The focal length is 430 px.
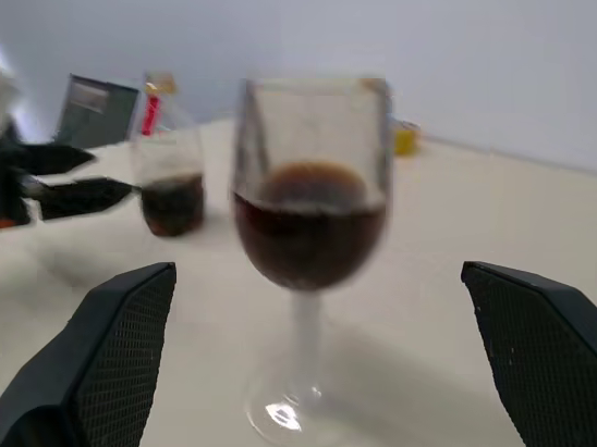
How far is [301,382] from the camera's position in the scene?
0.265 meters

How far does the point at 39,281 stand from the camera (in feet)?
1.157

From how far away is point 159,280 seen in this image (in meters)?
0.089

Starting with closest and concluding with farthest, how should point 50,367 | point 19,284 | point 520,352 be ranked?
point 50,367 → point 520,352 → point 19,284

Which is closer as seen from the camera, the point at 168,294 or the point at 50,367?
the point at 50,367

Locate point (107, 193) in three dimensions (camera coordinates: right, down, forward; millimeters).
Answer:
(-151, -24, 334)

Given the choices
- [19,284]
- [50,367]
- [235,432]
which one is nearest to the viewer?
[50,367]

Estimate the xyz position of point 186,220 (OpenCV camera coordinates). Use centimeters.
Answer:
(-11.1, -0.3, 42.6)

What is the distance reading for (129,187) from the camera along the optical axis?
0.370 metres

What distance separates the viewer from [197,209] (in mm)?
432

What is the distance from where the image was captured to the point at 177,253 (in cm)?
39.9

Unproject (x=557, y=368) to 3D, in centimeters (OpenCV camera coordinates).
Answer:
(4.2, 2.4, 7.1)

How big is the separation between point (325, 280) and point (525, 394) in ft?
0.356

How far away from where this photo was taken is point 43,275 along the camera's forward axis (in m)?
0.360

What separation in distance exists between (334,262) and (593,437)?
0.392 ft

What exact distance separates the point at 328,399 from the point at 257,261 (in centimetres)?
11.4

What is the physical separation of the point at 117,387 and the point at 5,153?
292 millimetres

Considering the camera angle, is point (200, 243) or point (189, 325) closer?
point (189, 325)

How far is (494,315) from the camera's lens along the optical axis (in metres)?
0.092

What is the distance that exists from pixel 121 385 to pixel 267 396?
0.669 ft

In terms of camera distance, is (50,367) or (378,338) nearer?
(50,367)

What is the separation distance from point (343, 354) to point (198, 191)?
8.84 inches

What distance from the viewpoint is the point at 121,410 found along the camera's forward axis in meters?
0.067
